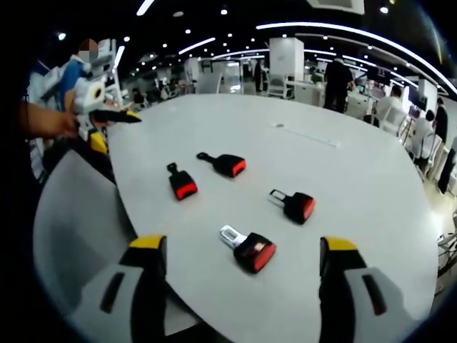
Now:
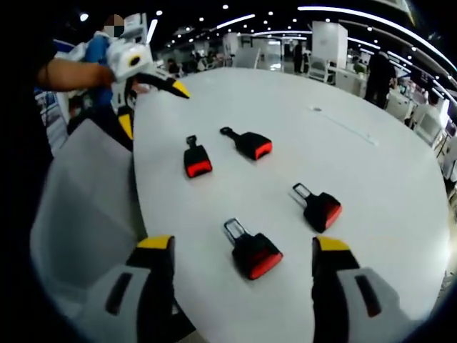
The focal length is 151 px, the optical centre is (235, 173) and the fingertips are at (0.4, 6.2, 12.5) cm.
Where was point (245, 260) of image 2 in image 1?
[245, 257]
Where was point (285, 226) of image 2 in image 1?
[270, 224]
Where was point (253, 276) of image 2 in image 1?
[256, 269]
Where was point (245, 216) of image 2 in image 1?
[236, 222]
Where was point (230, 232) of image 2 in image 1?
[226, 237]
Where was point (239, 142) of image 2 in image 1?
[216, 164]
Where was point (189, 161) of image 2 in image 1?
[176, 186]
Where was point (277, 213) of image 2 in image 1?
[261, 215]
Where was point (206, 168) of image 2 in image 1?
[192, 189]
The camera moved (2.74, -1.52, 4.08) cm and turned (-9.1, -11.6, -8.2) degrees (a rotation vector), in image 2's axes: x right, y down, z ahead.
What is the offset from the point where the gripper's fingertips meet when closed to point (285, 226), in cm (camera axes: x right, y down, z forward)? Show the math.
Same point in image 1: (270, 224)
Lens distortion: small
Corrected for the turn = (270, 224) rotated by (9.1, 11.6, 8.2) degrees = (296, 208)
Shift in y = 208 - 226 = -18 px
Pixels from centre = 208 - 173 = 35 px
Depth = (focal length * move down - pixels from centre * move ahead) / shift = (151 * (-1.52) - 35 * 4.08) / (-18) = (-229.52 - 142.8) / (-18) = -372.32 / (-18) = 20.7 cm
Right of the camera ≈ 7.4 cm
Down from the camera ≈ 7.8 cm
From the fingertips = (right, down, depth) - fingertips = (7.4, 7.8, 20.7) - (0.4, 6.2, 12.5) = (7.0, 1.6, 8.2) cm
Between the fingers? no
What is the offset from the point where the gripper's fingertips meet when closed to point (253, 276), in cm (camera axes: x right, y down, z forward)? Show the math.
Same point in image 1: (256, 269)
Lens distortion: too large to triangulate
Depth by eye ≈ 14.1 cm
Right of the camera ≈ 2.1 cm
Down from the camera ≈ 11.5 cm
From the fingertips = (right, down, depth) - fingertips = (2.1, 11.5, 14.1) - (0.4, 6.2, 12.5) = (1.7, 5.3, 1.6) cm
Between the fingers? no
